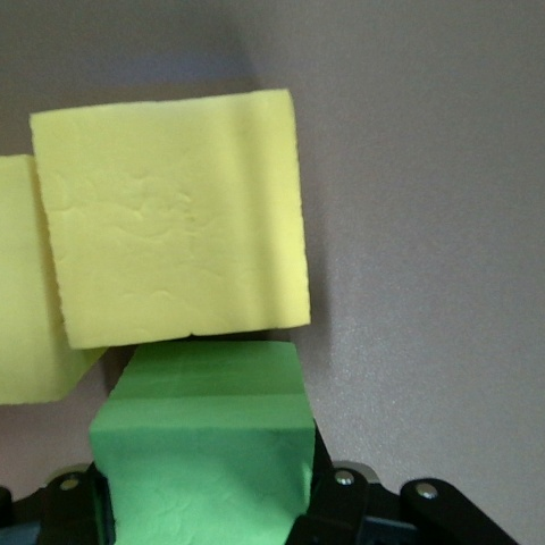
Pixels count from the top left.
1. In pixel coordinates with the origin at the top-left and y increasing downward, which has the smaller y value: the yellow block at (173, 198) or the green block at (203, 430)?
the yellow block
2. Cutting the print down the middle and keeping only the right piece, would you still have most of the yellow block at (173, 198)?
no
